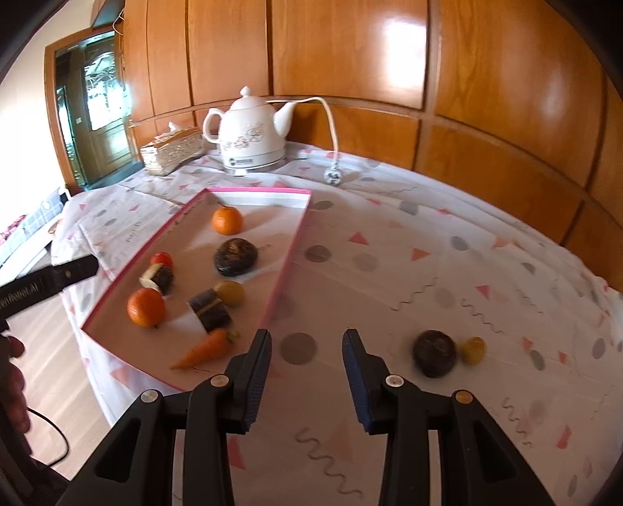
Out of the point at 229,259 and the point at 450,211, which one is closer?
the point at 229,259

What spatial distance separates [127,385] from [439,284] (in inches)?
13.47

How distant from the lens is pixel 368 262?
0.270 meters

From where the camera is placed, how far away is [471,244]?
295 millimetres

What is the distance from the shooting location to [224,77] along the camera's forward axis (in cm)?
50.2

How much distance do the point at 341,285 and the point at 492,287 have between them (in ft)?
0.686

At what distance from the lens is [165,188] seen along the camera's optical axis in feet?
1.503

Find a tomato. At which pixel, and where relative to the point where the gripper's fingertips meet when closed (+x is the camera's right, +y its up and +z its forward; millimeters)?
(162, 259), offset (-164, 50, 108)

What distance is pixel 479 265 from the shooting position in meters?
0.270

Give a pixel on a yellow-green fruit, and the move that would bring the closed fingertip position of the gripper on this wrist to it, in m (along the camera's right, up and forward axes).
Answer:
(230,293), offset (-0.068, 0.017, 0.075)

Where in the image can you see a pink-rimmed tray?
(300,229)

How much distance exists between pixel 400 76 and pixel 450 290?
0.396 meters

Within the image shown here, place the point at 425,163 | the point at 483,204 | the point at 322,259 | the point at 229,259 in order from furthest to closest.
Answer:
the point at 425,163 → the point at 483,204 → the point at 322,259 → the point at 229,259

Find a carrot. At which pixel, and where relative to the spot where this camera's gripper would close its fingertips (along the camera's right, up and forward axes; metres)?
(206, 348), offset (-0.078, -0.024, 0.039)

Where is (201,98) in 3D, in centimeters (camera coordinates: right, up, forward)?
(-35.2, 58.1, 59.5)

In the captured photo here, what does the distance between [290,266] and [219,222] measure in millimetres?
112

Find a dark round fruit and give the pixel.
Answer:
(236, 257)

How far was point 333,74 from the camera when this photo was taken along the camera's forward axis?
1.239 ft

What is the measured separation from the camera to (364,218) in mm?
333

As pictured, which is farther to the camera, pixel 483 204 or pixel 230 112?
pixel 230 112

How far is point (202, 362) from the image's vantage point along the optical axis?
0.174 metres

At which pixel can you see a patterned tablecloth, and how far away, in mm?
(389, 264), 269 mm

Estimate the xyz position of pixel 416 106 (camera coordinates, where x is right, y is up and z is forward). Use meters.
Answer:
(0.208, 0.311, 0.339)
